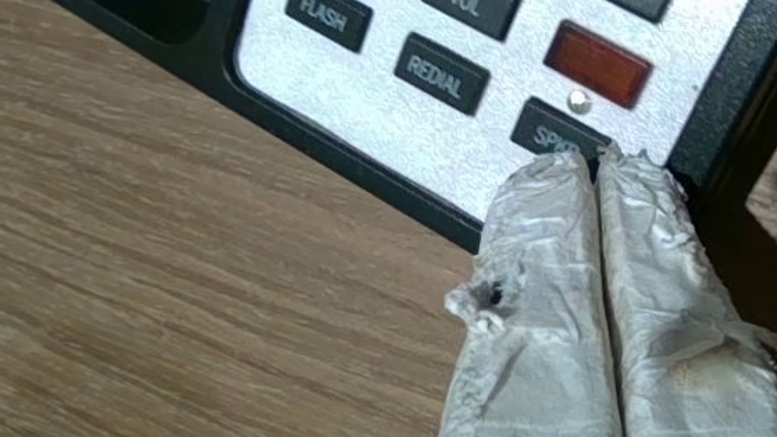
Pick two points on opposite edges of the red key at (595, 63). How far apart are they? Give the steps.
Actual span ≈ 1.4 cm
Edge pixels: (553, 41), (643, 88)
Span in pixels = √((643 − 553)² + (88 − 41)²) = 102 px
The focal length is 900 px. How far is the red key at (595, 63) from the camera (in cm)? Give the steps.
Distance from the camera = focal length × actual span / span in pixels = 900 × 1.4 / 102 = 12.4 cm
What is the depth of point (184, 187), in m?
0.191
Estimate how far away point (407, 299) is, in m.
0.177
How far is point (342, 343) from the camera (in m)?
0.183
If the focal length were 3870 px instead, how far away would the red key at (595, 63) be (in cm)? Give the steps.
Distance from the camera = focal length × actual span / span in pixels = 3870 × 1.4 / 102 = 53.1 cm
